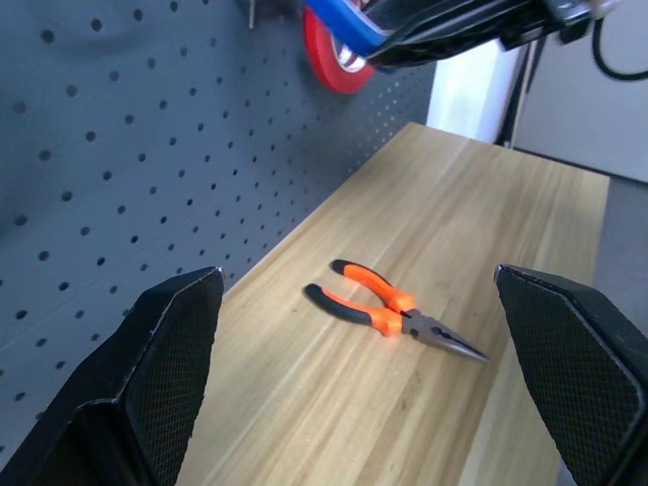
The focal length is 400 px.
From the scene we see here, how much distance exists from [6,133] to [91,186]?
0.156ft

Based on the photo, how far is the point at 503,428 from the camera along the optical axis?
0.276 metres

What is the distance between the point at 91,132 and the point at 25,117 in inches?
1.22

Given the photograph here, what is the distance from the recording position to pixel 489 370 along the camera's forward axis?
12.19 inches

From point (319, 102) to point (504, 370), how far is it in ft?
0.937

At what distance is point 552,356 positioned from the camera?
0.257ft

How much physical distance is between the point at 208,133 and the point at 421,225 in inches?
10.02

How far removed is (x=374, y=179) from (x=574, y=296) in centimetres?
43.5

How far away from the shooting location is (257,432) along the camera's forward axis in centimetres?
27.1

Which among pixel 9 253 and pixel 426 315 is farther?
pixel 426 315

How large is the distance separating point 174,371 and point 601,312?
7.8 centimetres

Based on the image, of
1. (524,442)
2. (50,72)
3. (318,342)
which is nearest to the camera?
(50,72)

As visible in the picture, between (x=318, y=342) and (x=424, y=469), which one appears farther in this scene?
(x=318, y=342)

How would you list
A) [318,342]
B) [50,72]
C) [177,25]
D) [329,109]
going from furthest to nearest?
[329,109], [318,342], [177,25], [50,72]

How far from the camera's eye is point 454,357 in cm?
31.8

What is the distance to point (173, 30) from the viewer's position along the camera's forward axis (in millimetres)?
226

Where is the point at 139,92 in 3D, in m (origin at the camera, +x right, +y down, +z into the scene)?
(-0.104, -0.086, 0.222)

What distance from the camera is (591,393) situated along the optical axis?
6.7cm

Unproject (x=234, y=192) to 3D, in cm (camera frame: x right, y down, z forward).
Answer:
(-7.3, -4.3, 32.4)

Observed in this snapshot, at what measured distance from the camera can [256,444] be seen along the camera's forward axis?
26.5 cm

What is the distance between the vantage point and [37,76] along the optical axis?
0.180m

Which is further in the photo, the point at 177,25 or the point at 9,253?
the point at 177,25

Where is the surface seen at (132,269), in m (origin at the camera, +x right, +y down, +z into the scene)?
(-0.128, 0.017, 0.264)
